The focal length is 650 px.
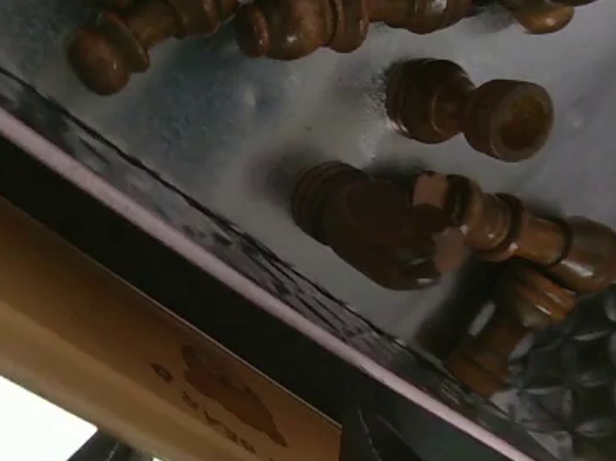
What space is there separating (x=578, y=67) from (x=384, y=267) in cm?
8.0

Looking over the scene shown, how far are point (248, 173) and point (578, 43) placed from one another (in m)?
0.082

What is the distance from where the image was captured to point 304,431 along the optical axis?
4.96 inches

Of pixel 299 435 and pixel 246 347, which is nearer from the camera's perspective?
pixel 299 435

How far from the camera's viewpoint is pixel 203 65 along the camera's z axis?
4.77 inches

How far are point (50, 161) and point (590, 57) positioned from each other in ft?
0.424

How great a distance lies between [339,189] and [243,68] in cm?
3.0

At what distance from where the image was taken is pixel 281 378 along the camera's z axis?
6.04 inches

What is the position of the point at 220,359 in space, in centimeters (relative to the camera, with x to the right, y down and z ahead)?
(-1.8, 2.6, 13.1)

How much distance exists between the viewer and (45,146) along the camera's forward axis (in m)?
0.070

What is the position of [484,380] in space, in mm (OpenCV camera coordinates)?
(40, 35, 155)

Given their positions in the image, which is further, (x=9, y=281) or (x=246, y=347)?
(x=246, y=347)

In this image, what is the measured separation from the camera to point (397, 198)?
0.385 feet

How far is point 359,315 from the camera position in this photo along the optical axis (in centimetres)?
15.3

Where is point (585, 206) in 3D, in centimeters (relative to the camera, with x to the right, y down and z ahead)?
(6.8, -0.6, 16.8)

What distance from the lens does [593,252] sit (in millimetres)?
149

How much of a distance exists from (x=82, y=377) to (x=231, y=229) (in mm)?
62

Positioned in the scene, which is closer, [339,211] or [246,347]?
[339,211]

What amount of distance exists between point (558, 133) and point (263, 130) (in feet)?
0.240

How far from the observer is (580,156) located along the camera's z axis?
163mm

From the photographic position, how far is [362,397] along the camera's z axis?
0.542ft

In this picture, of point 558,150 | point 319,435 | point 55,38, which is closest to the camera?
point 55,38

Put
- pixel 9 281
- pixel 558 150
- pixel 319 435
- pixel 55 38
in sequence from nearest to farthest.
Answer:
pixel 9 281
pixel 55 38
pixel 319 435
pixel 558 150
